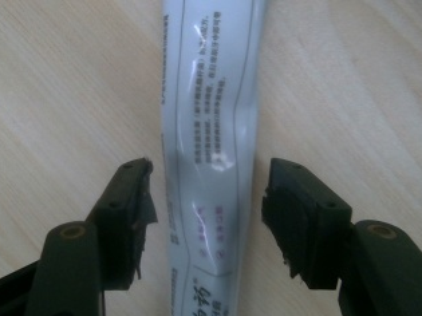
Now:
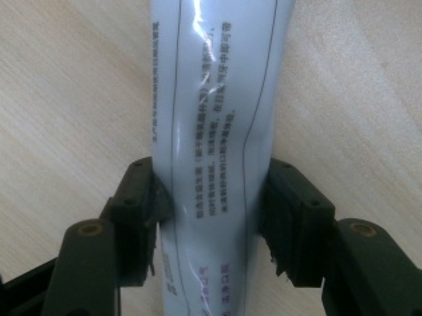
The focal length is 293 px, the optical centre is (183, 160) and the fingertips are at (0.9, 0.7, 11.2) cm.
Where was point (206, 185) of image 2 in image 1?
[204, 137]
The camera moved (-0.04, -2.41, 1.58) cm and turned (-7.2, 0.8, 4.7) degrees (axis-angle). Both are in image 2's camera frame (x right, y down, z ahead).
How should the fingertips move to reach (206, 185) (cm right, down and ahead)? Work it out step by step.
In image 1: (204, 137)
Lens distortion: small
Corrected for the turn = (204, 137) rotated by (7.2, -0.8, -4.7) degrees = (197, 98)
Parallax in y = 98 - 185 = -87 px
Pixels from centre = 98 - 160 = -62 px
Depth = (focal length * move down - pixels from centre * move ahead) / parallax = (293 * (-2.41) - (-62) * 1.58) / (-87) = (-706.13 - (-97.96)) / (-87) = -608.17 / (-87) = 7.0 cm
Right of the camera = (x - centre x) * depth / focal length = (206 - 183) * 7.0 / 293 = 0.5 cm
Down from the camera = (y - centre y) * depth / focal length = (185 - 160) * 7.0 / 293 = 0.6 cm
Offset = (right, down, depth) - fingertips = (0.5, 0.6, 7.0) - (0.9, 0.7, 11.2) = (-0.4, -0.1, -4.2) cm
Would the fingertips close on that exact spot? maybe
